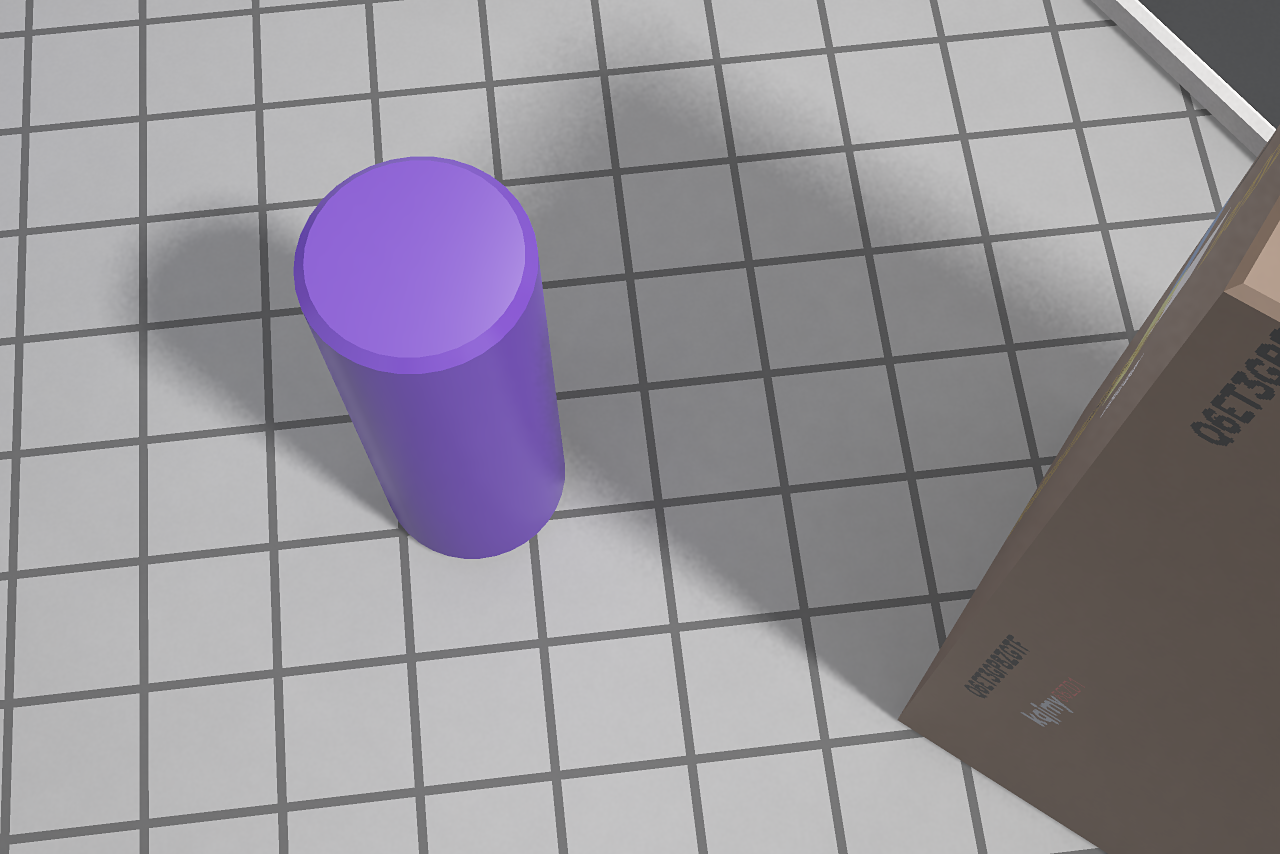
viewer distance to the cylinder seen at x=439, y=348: 7.4 inches
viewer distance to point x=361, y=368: 7.4 inches
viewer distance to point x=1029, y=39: 11.6 inches
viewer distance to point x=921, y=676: 9.9 inches
